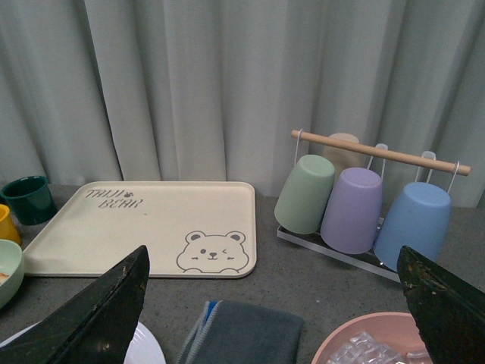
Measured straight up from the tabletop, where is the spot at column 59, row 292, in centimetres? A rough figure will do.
0
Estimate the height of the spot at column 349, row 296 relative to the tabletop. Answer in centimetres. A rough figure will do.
0
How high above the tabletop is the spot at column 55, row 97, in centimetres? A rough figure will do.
21
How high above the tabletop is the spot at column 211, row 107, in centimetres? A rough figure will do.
20
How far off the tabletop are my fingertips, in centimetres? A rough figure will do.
28
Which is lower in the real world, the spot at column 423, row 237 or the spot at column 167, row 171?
spot at column 167, row 171
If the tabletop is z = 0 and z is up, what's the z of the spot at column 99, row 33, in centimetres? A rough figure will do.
32
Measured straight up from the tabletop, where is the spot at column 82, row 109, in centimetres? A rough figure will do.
19
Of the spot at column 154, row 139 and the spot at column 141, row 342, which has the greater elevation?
spot at column 154, row 139
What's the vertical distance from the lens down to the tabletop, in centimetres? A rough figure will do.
35
